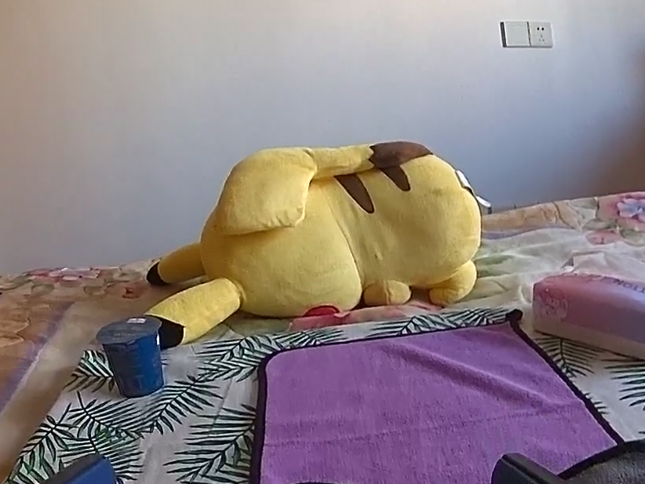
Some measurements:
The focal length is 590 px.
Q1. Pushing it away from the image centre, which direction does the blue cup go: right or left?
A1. Left.

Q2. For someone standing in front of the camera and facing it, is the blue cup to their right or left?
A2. Right.

